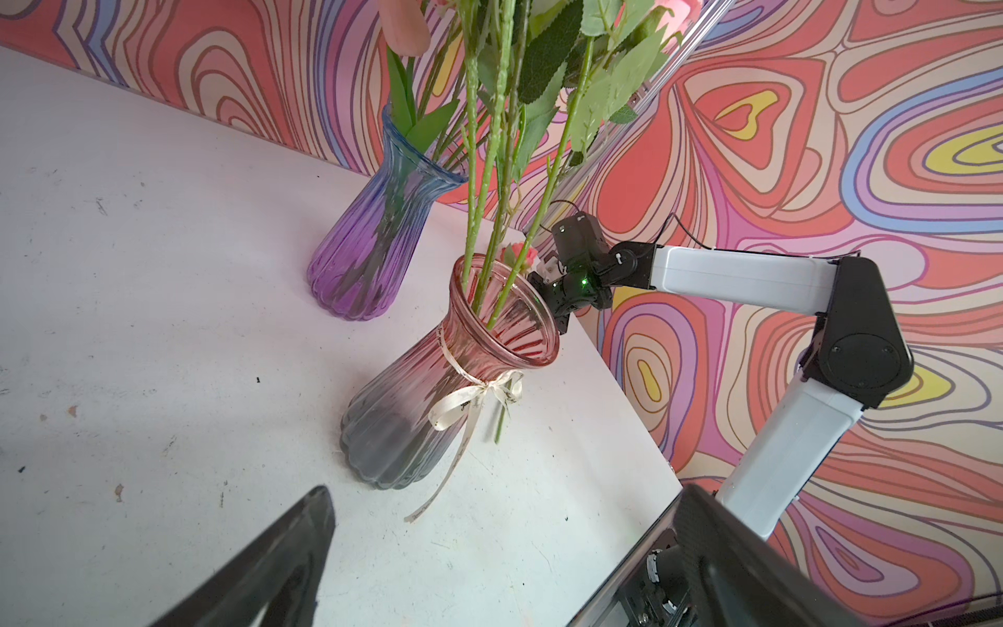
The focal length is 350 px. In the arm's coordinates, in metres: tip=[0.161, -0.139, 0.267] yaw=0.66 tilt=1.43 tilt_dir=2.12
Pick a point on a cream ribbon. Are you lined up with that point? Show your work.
Cream ribbon: at (470, 400)
Going straight down, the gripper lands: below the image
Error right in the image ≈ 0.056 m
Error up in the image ≈ 0.130 m
Image right, in the arm's axes = (cos(yaw), sin(yaw)) = (cos(0.66), sin(0.66)) = (0.790, 0.613)
Image up, in the arm's axes = (-sin(yaw), cos(yaw)) = (-0.613, 0.790)
Move = error right · image right + error up · image up = 0.056 · (0.790, 0.613) + 0.130 · (-0.613, 0.790) = (-0.035, 0.137) m
Target = tip + move = (0.161, -0.139) + (-0.035, 0.137) = (0.126, -0.002) m
Distance to move = √((-0.035)² + 0.137²) = 0.141 m
Lined up (within 0.02 m)? 0.141 ≥ 0.02, so no
